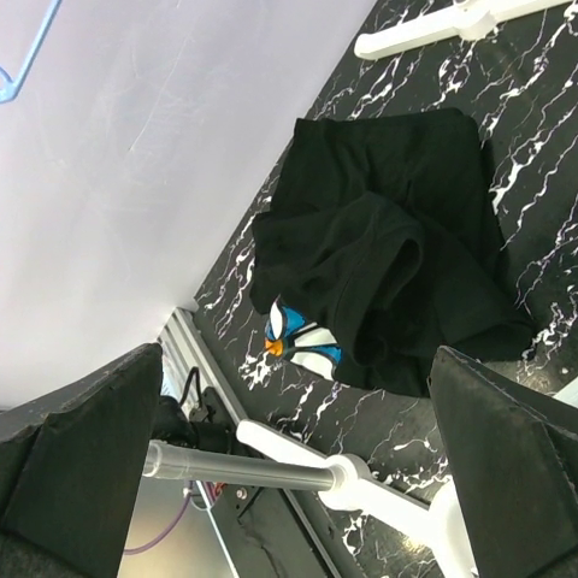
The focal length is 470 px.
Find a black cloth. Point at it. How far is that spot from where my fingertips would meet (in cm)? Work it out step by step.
Where the fingertips would meet: at (291, 355), depth ≈ 14.9 cm
Black cloth: at (379, 241), depth ≈ 40.7 cm
Forward = object depth − fingertip depth = 40.7 − 14.9 = 25.8 cm
Right of the fingertips ≈ 7.3 cm
Down from the fingertips ≈ -6.5 cm
Distance = √(forward² + right² + down²) = √(25.8² + 7.3² + (-6.5)²) = 27.6 cm
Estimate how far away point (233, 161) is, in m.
0.797
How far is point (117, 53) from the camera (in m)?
0.637
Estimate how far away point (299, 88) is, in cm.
78.0
